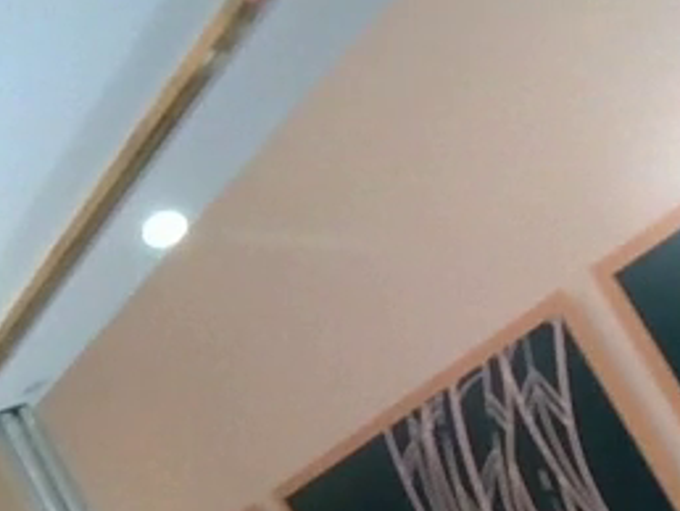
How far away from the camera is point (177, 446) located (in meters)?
0.87

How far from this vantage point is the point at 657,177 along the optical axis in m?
0.53

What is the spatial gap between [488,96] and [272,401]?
30.0 centimetres

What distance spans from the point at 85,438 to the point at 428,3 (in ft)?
1.80

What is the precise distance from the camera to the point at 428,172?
0.63 meters

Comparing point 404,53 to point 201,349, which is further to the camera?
point 201,349

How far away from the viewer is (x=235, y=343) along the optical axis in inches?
31.10

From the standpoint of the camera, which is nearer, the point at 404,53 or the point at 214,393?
the point at 404,53

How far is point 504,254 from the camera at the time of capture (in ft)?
1.98

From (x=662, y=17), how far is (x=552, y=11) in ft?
0.21

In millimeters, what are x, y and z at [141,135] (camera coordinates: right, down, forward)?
(-472, -281, 2625)

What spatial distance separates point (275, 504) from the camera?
798 mm

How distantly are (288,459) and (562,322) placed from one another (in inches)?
10.93

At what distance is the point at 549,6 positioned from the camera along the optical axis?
554mm

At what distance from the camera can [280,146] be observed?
71.6 cm

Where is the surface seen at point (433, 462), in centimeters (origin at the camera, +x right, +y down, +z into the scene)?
(6.2, 13.6, 67.6)

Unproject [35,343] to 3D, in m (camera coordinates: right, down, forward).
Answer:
(-0.963, 0.289, 3.430)

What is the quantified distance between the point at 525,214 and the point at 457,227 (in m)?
0.05

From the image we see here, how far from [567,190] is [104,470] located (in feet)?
1.85

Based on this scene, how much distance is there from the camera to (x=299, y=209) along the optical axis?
71.6 centimetres
